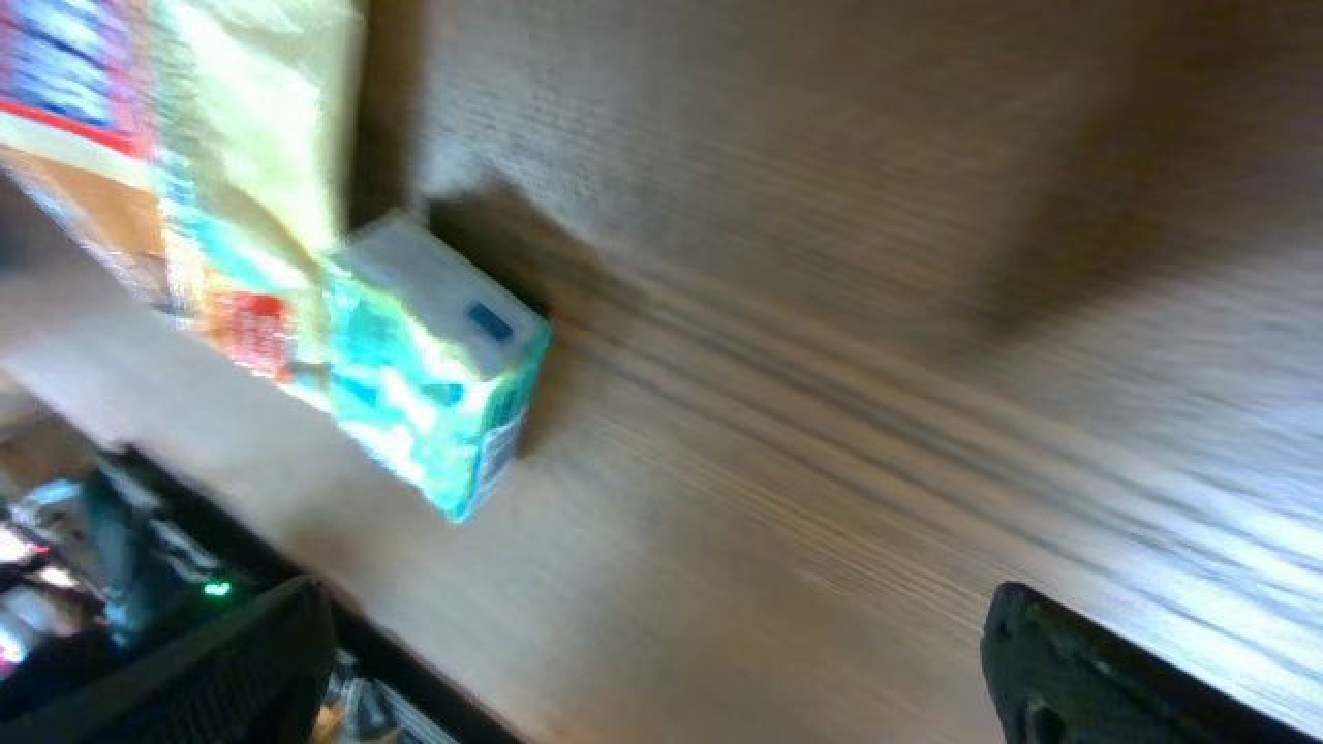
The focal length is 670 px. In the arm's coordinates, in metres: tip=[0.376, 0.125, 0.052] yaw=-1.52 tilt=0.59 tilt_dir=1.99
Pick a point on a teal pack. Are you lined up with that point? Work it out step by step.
Teal pack: pixel (439, 342)
Spot straight below the gripper: (810, 400)
Offset right in the image ≈ -0.078 m
Offset up in the image ≈ 0.000 m
Image right, in the arm's axes = (cos(yaw), sin(yaw)) = (cos(-1.52), sin(-1.52)) = (0.051, -0.999)
Image up, in the arm's axes = (-sin(yaw), cos(yaw)) = (0.999, 0.051)
Move = offset right * image right + offset up * image up = -0.078 * (0.051, -0.999) + 0.000 * (0.999, 0.051) = (-0.004, 0.078) m
Goal = tip + move = (0.376, 0.125) + (-0.004, 0.078) = (0.372, 0.203) m
Distance to move = sqrt((-0.004)^2 + 0.078^2) = 0.078 m
Lined up (within 0.02 m)? 0.078 >= 0.02, so no
